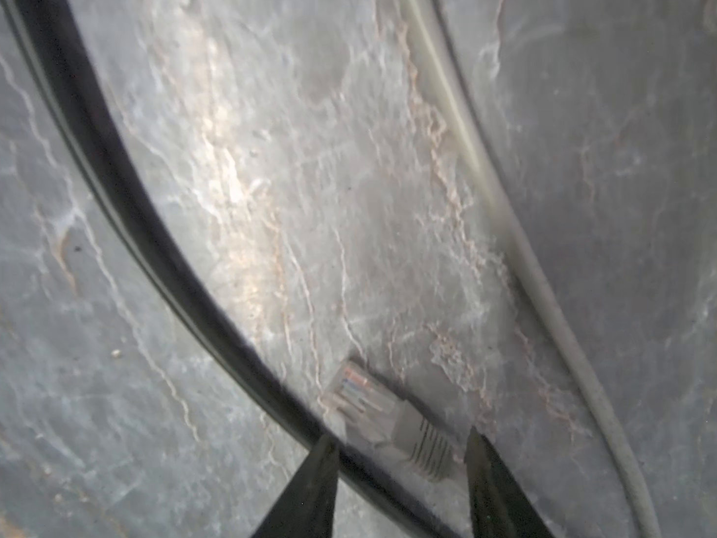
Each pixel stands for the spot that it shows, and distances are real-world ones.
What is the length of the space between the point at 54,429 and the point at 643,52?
0.620 feet

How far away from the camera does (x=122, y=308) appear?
0.10 m

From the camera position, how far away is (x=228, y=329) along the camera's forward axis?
99mm

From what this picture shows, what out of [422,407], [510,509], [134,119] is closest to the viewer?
[510,509]

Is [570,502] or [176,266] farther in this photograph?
[570,502]

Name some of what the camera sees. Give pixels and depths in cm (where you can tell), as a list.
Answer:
- grey Ethernet plug (368,406): 9.8 cm
- black cable (129,212)

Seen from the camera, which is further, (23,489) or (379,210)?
(23,489)

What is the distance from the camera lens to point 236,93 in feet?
0.26

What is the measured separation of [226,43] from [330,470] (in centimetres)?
10.6

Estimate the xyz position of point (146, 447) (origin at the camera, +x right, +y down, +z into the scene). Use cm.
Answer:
(-6.6, 5.3, 11.5)

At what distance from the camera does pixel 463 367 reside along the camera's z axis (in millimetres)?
98

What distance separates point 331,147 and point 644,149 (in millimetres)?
79

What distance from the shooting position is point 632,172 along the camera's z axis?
76mm

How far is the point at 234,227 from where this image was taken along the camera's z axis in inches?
3.51

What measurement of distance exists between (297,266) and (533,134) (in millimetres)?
68

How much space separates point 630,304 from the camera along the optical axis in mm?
87

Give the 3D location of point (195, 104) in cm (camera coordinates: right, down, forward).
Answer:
(-3.6, -3.5, 8.0)

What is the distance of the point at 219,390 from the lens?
0.11 metres
